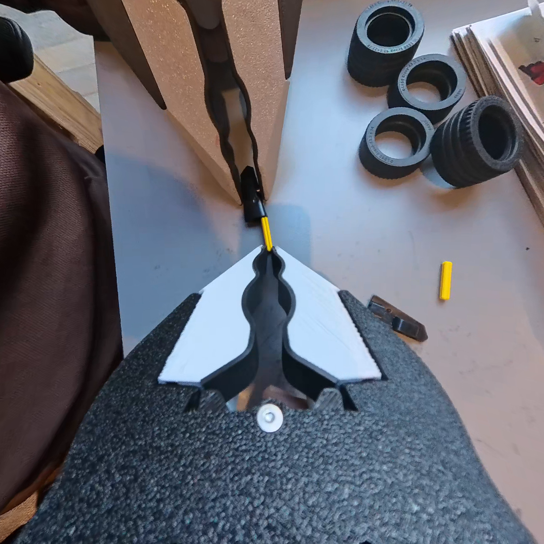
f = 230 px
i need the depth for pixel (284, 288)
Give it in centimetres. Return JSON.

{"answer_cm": 10.3}

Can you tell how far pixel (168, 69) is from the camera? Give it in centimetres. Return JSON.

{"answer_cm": 10.8}

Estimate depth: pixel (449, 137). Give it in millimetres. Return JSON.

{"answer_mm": 129}

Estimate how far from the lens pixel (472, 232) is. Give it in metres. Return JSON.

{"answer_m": 0.145}

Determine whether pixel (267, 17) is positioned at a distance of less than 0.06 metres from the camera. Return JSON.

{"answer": false}

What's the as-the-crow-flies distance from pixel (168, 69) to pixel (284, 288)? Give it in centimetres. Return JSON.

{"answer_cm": 11.7}

